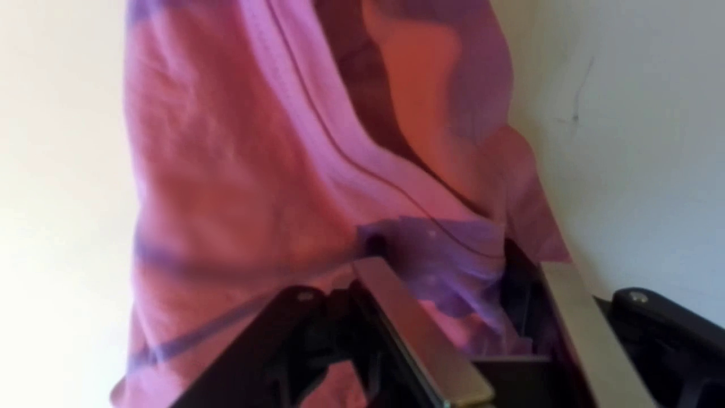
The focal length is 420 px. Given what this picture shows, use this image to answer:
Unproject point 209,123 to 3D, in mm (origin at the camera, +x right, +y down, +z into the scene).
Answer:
(-55, -30, 148)

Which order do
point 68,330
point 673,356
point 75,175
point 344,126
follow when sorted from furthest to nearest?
point 68,330 → point 75,175 → point 344,126 → point 673,356

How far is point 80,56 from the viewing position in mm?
159

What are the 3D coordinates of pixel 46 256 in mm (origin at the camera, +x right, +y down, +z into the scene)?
(-144, 23, 188)

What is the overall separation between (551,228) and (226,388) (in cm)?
12.9

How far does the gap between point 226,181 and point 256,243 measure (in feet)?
0.09

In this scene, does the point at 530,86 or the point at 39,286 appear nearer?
the point at 530,86

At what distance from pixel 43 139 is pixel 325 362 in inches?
5.93

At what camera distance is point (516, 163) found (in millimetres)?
151

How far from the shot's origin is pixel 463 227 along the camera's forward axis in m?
0.14

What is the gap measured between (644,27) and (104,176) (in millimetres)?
212

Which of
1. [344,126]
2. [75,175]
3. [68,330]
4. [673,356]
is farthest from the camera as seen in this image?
[68,330]

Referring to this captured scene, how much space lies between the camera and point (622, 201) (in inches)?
6.31

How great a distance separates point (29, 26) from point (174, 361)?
13.9 centimetres

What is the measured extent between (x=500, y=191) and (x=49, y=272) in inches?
7.88

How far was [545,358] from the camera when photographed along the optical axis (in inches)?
3.76

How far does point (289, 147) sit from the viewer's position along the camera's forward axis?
0.15m

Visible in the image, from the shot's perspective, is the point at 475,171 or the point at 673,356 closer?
the point at 673,356

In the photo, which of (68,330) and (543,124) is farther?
(68,330)

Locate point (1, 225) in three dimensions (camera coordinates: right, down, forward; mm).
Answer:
(-161, 9, 185)

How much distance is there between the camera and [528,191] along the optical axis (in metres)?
0.15

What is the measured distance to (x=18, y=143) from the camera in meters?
0.17

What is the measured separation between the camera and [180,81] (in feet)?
0.48
